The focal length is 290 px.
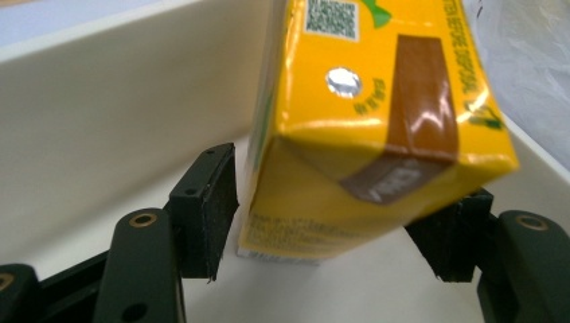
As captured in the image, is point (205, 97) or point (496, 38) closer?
point (205, 97)

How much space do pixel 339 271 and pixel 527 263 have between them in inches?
3.70

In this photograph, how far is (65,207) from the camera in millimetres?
116

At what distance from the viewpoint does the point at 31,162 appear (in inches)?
3.62

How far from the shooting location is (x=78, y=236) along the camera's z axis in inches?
4.98

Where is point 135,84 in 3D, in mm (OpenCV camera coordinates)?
(-48, -25, 95)

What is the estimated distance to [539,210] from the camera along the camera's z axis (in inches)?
3.80

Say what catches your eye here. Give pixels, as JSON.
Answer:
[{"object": "yellow drink carton", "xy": [377, 127]}]

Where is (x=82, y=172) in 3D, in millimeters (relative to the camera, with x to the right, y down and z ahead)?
(-76, 5, 109)

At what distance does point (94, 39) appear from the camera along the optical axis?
0.076m

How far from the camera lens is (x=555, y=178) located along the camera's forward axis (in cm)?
8.9

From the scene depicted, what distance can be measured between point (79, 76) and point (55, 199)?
5.7 cm

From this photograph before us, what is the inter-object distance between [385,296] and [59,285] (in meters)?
0.130

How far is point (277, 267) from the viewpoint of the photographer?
0.450 ft

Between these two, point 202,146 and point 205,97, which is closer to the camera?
point 205,97

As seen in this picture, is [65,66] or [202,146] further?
[202,146]

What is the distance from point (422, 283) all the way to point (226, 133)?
0.125 m

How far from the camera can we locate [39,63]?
72mm
